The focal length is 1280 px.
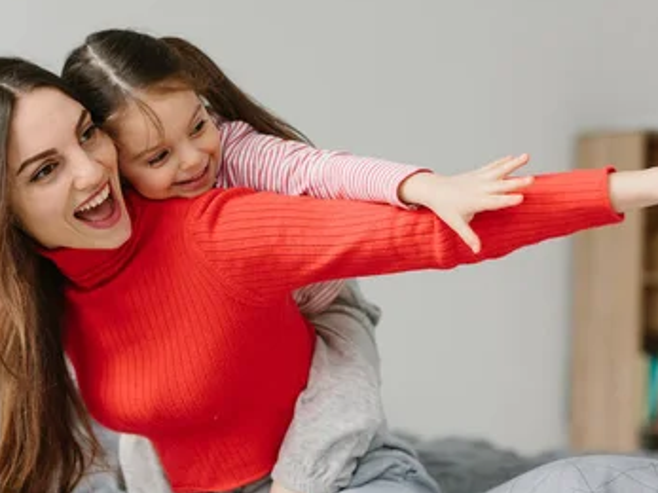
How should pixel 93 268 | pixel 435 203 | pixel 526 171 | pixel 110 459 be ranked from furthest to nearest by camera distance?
1. pixel 526 171
2. pixel 110 459
3. pixel 93 268
4. pixel 435 203

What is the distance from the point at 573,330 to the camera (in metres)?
4.42

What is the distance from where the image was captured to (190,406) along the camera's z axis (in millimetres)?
1440

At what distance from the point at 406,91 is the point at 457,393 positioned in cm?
94

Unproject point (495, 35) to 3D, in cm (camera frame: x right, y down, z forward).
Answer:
(53, -68, 409)

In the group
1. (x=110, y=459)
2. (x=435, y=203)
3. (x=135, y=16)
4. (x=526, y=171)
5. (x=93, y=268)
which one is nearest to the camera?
(x=435, y=203)

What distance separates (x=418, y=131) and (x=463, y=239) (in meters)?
2.65

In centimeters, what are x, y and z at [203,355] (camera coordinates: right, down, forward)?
(-14, 12, 141)

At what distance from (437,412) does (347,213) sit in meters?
2.65

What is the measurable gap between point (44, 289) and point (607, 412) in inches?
123

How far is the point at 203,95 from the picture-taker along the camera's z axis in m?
1.60

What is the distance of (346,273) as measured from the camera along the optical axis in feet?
4.33

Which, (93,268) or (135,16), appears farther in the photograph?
(135,16)

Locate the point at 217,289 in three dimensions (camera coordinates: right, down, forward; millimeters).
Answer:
(-121, 46, 1383)

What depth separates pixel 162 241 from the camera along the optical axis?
1436mm

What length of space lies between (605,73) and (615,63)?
69 mm

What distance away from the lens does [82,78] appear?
1.48 m

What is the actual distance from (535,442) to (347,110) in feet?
4.49

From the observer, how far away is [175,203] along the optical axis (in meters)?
1.46

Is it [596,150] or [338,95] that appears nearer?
[338,95]

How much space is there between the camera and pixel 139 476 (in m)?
1.60

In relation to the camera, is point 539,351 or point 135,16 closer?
point 135,16

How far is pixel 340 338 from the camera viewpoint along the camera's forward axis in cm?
160
